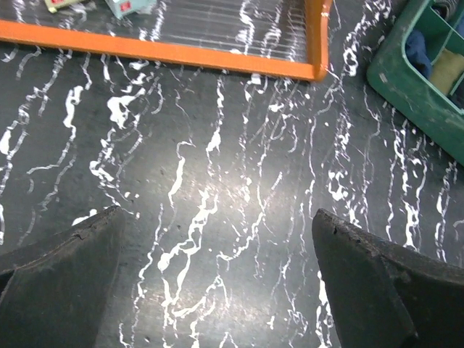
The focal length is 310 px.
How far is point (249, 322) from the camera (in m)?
0.395
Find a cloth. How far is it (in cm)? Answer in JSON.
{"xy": [451, 64], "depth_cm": 44.7}
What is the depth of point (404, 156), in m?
0.480
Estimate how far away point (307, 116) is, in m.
0.446
